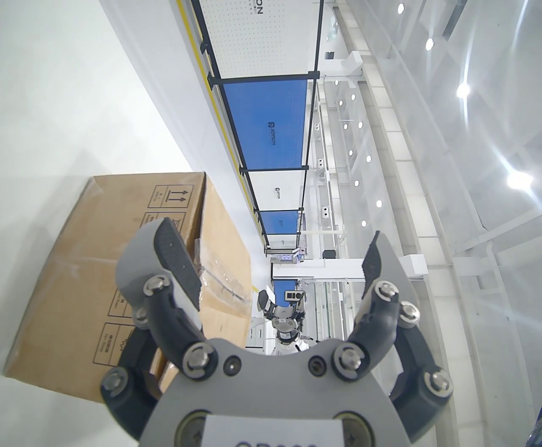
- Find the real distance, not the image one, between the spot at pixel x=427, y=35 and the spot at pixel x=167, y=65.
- 6.4 metres
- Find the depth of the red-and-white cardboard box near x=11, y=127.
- I can't see the red-and-white cardboard box here.
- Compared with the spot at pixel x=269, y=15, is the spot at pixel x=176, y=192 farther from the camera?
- No
